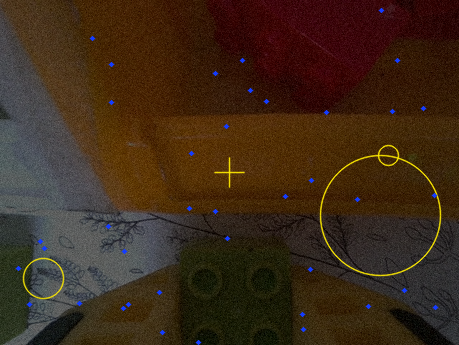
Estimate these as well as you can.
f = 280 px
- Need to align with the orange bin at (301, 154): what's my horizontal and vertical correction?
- right 1.3 cm, up 5.1 cm
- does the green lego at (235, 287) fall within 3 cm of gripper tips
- yes
